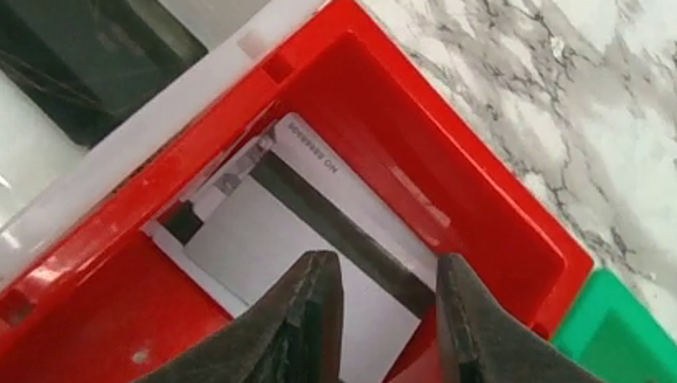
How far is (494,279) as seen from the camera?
0.26m

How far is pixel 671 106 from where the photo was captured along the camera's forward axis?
36.2 cm

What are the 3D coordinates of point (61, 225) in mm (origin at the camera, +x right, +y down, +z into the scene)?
(-64, 8, 175)

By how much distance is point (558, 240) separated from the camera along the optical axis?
0.23 metres

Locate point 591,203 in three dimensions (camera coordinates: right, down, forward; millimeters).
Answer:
(121, 6, 330)

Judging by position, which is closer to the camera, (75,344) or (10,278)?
(10,278)

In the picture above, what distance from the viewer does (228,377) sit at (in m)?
0.09

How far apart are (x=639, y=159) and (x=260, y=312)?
290 mm

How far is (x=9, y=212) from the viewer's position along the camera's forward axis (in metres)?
0.24

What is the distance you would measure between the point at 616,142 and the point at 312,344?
10.90 inches

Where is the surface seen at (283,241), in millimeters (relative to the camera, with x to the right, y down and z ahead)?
(-19, 18, 262)

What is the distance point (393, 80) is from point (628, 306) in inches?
4.19

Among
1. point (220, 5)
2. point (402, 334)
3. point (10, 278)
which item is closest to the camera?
point (10, 278)

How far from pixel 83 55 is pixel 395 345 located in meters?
0.15

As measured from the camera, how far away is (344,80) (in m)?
0.23

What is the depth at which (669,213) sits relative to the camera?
0.35 meters

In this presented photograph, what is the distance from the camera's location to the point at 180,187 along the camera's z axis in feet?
0.62

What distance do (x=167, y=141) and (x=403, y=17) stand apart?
0.16m

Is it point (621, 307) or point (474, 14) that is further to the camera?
point (474, 14)

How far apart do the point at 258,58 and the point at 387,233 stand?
0.10 metres

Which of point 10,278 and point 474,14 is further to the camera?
point 474,14

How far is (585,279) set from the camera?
22.8cm

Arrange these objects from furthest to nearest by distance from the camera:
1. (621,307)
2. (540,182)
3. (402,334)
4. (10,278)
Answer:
(540,182), (402,334), (621,307), (10,278)
